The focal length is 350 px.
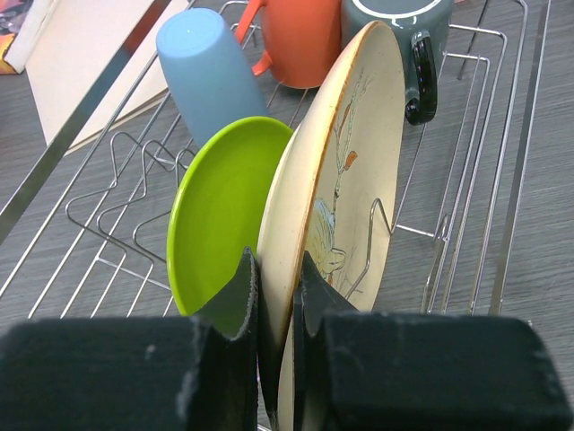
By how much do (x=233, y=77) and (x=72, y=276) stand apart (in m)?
0.24

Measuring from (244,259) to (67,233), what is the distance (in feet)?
0.99

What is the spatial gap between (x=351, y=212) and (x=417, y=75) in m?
0.12

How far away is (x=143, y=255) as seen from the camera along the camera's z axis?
1.082 feet

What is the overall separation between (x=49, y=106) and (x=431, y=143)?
448mm

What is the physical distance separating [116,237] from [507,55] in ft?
1.43

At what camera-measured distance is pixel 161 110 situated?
40.2 centimetres

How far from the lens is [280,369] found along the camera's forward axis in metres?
0.10

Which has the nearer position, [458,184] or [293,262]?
[293,262]

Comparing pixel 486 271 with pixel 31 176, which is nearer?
pixel 31 176

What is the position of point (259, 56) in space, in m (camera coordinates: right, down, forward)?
(-0.033, -0.189, 0.411)

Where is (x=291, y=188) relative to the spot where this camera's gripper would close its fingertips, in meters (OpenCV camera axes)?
(0.005, -0.028, -0.036)

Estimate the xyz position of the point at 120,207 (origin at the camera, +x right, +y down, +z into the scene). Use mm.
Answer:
(-170, -10, 357)

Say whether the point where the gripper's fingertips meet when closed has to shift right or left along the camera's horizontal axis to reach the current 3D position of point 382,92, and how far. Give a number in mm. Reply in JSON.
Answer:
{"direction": "right", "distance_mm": 54}

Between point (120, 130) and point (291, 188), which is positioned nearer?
point (291, 188)

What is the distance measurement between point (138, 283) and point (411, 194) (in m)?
0.26

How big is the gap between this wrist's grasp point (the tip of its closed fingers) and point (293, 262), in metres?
0.04

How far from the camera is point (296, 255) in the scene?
106mm

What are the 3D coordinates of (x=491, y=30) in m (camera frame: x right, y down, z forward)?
(0.216, -0.197, 0.368)

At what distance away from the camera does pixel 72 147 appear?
15.67 inches

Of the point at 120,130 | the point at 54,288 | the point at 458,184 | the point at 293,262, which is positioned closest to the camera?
the point at 293,262

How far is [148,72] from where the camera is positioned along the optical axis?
0.42m

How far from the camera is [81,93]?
0.43m

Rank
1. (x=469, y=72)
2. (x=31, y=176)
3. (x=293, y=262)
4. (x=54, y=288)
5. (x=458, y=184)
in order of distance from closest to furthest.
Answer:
(x=293, y=262), (x=31, y=176), (x=458, y=184), (x=54, y=288), (x=469, y=72)

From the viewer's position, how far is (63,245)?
13.74 inches

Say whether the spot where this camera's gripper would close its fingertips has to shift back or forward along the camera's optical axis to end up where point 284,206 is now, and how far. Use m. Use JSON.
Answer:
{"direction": "back", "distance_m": 0.035}

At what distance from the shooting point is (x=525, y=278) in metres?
0.27
